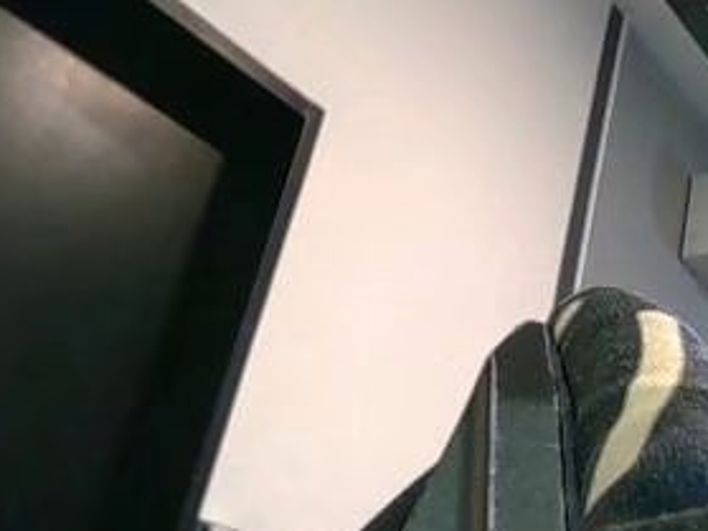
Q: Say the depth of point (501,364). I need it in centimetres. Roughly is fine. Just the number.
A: 9
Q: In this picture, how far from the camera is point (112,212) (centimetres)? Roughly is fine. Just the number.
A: 143
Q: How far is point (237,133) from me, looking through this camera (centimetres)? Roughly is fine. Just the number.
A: 161
